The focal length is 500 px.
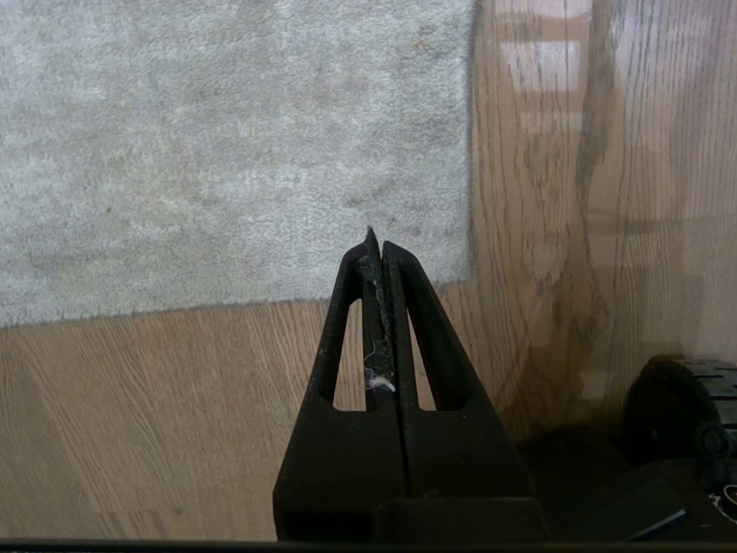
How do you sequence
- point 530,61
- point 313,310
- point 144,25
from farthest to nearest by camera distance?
point 313,310
point 530,61
point 144,25

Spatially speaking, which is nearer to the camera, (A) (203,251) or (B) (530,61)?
(B) (530,61)

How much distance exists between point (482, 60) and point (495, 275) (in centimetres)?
20.0

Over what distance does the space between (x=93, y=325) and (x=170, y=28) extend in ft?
1.006

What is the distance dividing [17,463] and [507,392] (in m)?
0.600

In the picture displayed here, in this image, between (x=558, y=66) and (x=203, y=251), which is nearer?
(x=558, y=66)

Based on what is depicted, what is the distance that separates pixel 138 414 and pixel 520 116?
1.678 feet

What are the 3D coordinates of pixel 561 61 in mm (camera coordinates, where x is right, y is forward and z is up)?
(162, 434, 181)

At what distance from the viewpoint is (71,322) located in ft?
1.666

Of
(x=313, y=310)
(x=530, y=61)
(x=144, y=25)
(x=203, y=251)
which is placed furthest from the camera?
(x=313, y=310)

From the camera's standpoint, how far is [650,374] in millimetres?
536

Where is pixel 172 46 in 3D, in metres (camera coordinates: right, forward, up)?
(-0.162, 0.403, 0.190)

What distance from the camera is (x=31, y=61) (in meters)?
0.403

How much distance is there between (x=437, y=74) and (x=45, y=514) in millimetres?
708

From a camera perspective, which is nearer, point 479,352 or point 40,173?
point 40,173

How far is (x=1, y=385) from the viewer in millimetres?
541

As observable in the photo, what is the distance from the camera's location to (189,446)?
1.893ft

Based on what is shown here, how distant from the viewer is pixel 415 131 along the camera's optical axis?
1.406 feet

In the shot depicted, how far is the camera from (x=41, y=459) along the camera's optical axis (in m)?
0.584

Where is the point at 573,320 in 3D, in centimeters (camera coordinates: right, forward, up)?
(21.1, 53.2, -4.6)

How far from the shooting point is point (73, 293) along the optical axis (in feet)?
1.601

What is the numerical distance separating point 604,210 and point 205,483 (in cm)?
54.2

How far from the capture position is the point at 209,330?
1.696ft
